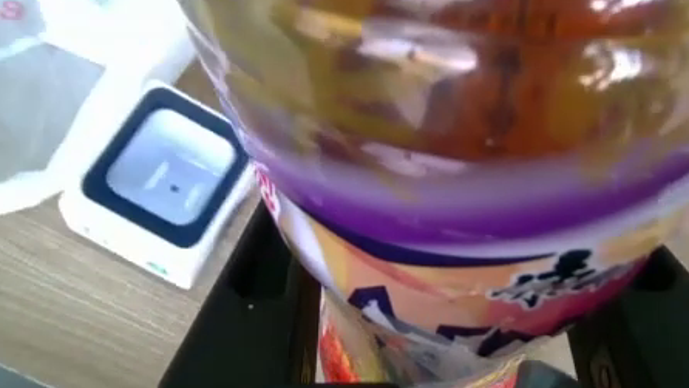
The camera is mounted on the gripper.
Is the camera more than 20 centimeters away from the point at (161,130)?
Yes.
Which one is more in the foreground, the point at (186,292) or the point at (98,167)?
The point at (98,167) is closer.
i need the depth for the point at (119,164)
Its depth is about 34.7 centimeters.
From this vantage point, how far off is the point at (71,37)?
It's roughly 41.7 centimeters from the lens.
How far off is the point at (42,291) from whoever took this picture?
36.9 centimeters, roughly.
How much distance separates the camera from the point at (217,127)?
Maybe 36.6 centimeters.
